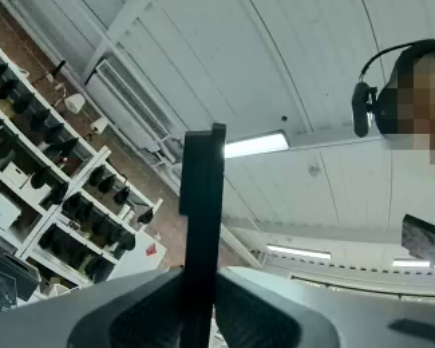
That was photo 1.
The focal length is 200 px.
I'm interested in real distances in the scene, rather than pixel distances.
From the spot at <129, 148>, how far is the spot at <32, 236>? 2.01 m.
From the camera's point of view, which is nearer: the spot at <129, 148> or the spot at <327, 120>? The spot at <327, 120>.
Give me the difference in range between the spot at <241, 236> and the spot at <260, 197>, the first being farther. 1.46 m.
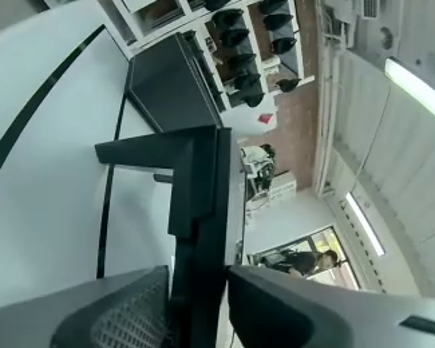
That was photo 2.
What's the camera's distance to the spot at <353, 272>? 4.00 m.
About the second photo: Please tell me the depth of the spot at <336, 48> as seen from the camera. 2.19 m.
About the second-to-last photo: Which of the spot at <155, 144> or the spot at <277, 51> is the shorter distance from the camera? The spot at <277, 51>.
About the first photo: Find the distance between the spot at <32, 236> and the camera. 1.57 m.
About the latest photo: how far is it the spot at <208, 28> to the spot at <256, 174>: 1.61 m.
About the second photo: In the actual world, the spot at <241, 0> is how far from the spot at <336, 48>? 1.59 m.
